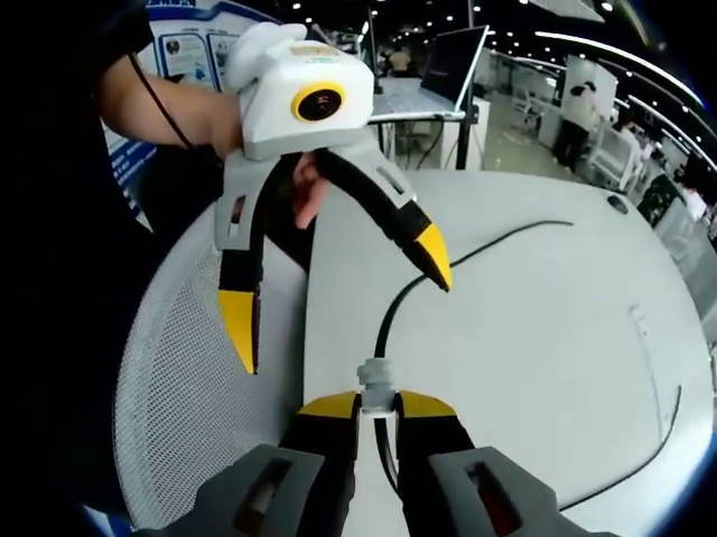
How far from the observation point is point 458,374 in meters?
0.24

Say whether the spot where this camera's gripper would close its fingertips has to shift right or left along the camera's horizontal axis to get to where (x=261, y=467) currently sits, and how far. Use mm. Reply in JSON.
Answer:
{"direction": "left", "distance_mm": 34}

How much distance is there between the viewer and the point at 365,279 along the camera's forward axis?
0.33m

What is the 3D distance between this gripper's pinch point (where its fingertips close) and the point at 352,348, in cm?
14.7

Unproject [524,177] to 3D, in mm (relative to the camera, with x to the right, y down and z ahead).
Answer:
(422, -274, 501)

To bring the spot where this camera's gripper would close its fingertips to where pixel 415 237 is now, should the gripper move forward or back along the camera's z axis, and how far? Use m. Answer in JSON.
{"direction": "forward", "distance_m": 0.028}

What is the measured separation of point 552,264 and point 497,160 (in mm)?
2443

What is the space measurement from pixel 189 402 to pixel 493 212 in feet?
1.80

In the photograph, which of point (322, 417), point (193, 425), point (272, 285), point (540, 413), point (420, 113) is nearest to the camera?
point (322, 417)

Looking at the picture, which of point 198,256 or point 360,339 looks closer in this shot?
point 198,256

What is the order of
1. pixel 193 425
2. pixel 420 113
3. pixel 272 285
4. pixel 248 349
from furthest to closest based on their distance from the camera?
pixel 420 113, pixel 272 285, pixel 193 425, pixel 248 349

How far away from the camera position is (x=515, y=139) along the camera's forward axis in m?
2.60

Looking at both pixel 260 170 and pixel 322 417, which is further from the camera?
pixel 260 170

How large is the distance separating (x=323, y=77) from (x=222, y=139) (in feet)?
0.34

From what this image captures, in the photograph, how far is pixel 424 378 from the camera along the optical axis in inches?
9.46

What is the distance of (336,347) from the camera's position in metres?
0.27

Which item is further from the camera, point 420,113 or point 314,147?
point 420,113

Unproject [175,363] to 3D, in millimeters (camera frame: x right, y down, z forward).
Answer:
(-187, 82, 160)

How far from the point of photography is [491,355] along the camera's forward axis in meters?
0.25

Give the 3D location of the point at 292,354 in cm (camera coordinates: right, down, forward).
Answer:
(-9.9, 9.8, 28.4)

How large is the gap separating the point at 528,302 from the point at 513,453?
8.13 inches

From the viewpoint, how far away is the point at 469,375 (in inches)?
9.28

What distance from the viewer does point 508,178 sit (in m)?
0.49

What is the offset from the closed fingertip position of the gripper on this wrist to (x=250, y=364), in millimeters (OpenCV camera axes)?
(-70, -14, -13)

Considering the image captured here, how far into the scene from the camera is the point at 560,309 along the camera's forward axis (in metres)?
0.27

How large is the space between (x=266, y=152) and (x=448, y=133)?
1.95 metres

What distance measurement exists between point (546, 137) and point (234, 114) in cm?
412.8
